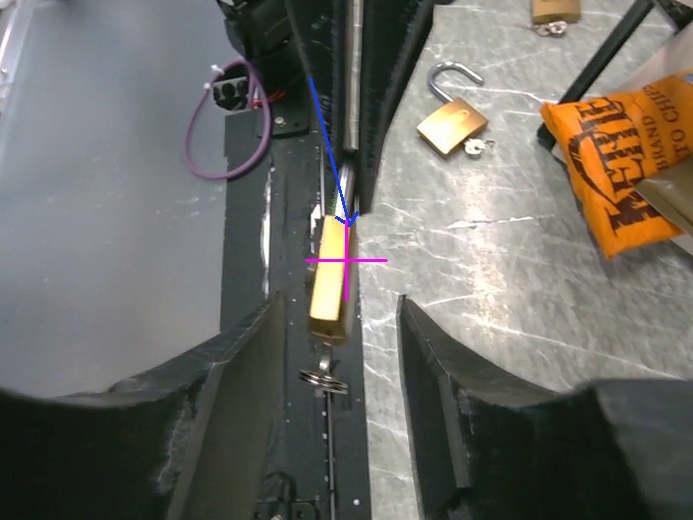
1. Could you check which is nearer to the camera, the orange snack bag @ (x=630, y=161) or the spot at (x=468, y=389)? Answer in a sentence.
Of the orange snack bag @ (x=630, y=161) and the spot at (x=468, y=389), the lower depth value goes to the spot at (x=468, y=389).
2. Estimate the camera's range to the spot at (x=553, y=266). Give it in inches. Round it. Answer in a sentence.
Judging by eye, the spot at (x=553, y=266) is 17 inches from the camera.
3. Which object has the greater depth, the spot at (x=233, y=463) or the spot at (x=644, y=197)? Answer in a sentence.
When the spot at (x=233, y=463) and the spot at (x=644, y=197) are compared by camera distance, the farther is the spot at (x=644, y=197).
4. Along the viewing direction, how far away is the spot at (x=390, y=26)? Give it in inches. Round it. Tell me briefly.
The depth at the spot at (x=390, y=26) is 4 inches.
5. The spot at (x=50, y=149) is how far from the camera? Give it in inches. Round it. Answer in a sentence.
The camera is separated from the spot at (x=50, y=149) by 24 inches.
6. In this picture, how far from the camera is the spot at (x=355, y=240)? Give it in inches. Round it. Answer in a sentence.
The camera is separated from the spot at (x=355, y=240) by 5 inches.
